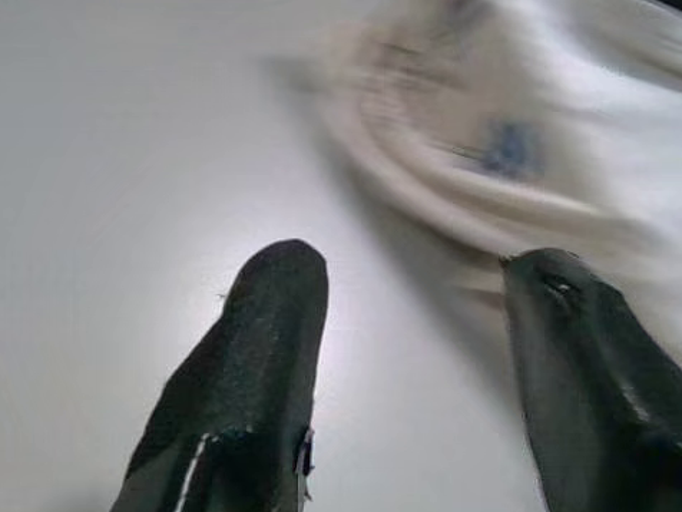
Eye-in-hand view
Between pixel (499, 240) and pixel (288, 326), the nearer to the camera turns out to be pixel (288, 326).
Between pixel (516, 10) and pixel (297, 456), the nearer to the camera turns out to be pixel (297, 456).
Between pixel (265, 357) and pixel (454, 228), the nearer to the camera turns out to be pixel (265, 357).
